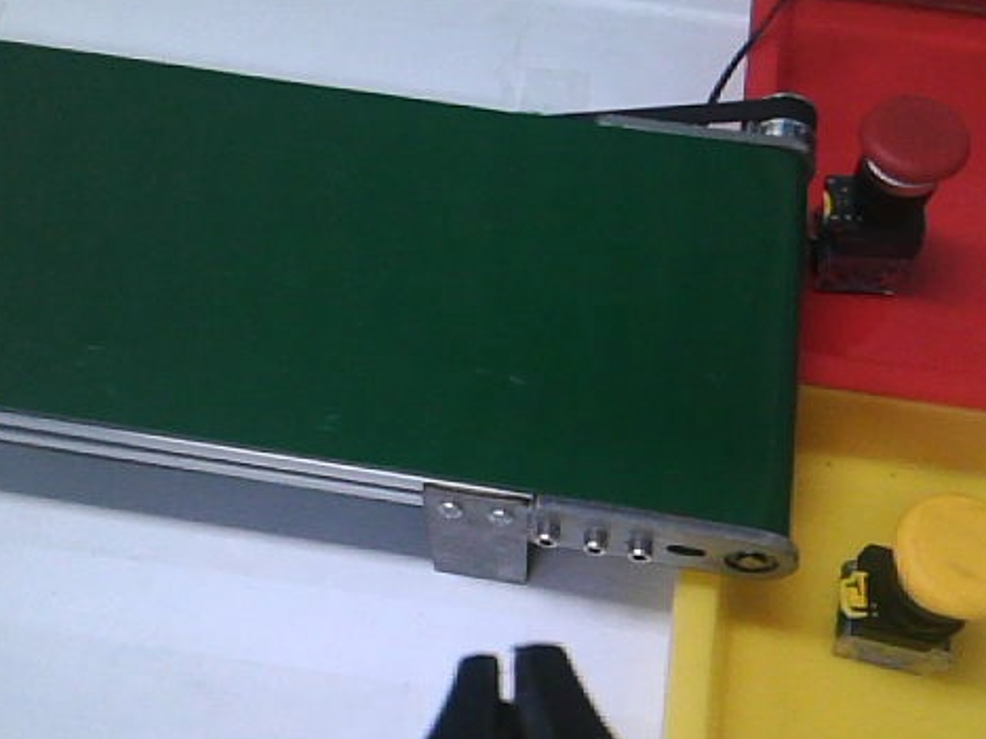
If y counts upward from the bottom of the image, does min(y of the yellow button at (961, 556), y of the red button at (915, 137)) equal the y of the yellow button at (961, 556)? Answer: yes
Would the yellow button at (961, 556) be right of centre in a horizontally flipped copy of this image? Answer: no
To centre the red button at (915, 137) in the next shot, should the wrist yaw left or right? Answer: right
